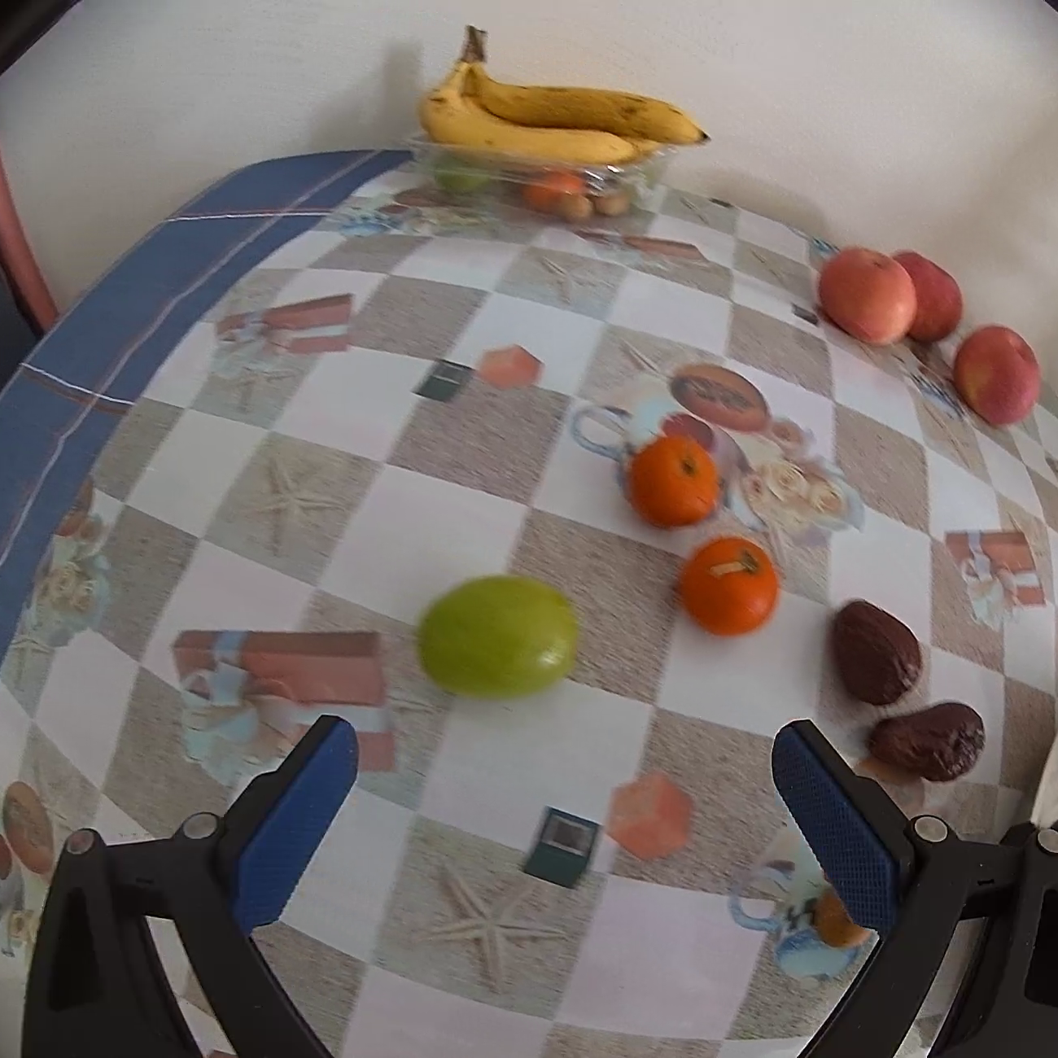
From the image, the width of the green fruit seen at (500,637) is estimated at 4.9 cm.
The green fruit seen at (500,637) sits 14.1 cm from the camera.
